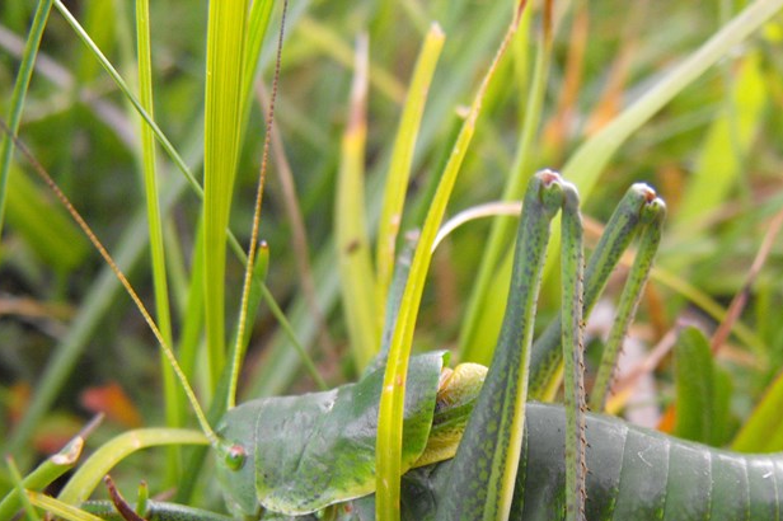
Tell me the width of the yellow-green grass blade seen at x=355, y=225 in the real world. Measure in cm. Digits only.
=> 0.2
